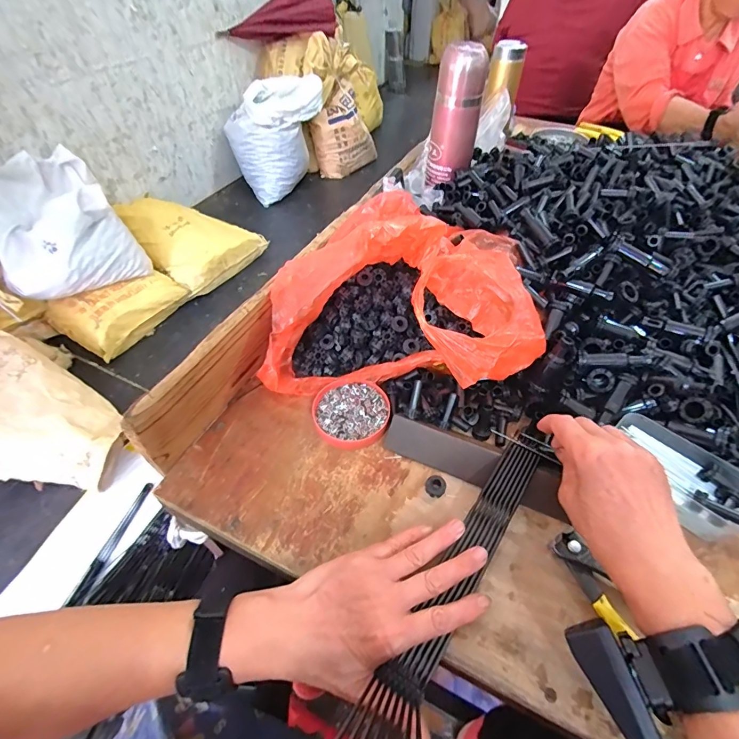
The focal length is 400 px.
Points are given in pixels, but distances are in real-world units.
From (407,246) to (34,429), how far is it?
4.192ft

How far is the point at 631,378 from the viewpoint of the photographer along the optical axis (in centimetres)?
40.6

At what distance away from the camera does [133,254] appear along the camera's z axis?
5.366 ft

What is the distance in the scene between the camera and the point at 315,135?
2.394 metres

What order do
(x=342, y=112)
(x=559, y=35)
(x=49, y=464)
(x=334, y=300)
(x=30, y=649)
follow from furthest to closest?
(x=342, y=112) > (x=559, y=35) > (x=49, y=464) > (x=334, y=300) > (x=30, y=649)

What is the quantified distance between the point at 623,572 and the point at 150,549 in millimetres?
1146

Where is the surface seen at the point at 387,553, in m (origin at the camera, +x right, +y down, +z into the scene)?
(0.015, 0.151, 0.329)

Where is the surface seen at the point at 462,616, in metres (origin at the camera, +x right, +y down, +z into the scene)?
(0.069, 0.184, 0.299)

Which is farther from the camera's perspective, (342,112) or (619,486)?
(342,112)

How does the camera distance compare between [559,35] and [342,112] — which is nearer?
[559,35]

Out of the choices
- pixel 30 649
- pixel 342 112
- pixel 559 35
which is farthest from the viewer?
pixel 342 112

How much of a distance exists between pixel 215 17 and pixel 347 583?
2534mm

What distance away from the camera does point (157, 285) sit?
5.578ft

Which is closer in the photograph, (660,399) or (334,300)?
(660,399)

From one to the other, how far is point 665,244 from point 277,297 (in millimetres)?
472

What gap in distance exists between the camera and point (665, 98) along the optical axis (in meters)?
0.946

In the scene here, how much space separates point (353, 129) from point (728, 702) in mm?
2744

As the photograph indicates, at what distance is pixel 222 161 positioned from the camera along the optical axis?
2363 millimetres

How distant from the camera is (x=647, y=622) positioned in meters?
0.239

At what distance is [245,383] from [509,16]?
1.718 m

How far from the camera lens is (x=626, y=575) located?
25.4 centimetres

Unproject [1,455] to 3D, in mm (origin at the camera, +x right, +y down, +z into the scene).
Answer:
(-1043, 244, 1136)

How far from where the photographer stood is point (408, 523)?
36.4 centimetres
